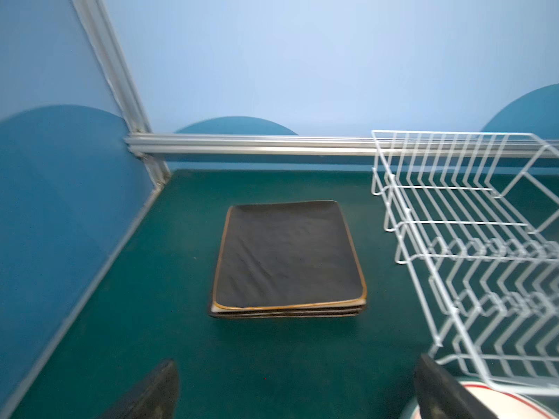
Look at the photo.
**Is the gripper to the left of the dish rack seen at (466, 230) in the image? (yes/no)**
yes

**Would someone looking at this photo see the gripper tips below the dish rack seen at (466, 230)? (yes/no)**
Yes.

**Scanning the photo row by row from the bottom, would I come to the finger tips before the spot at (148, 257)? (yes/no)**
Yes.

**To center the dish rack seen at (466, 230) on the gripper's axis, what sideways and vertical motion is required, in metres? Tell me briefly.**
Shift 0.309 meters right and 0.098 meters down.

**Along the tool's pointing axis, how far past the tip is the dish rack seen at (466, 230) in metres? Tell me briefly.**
0.308 meters or so.

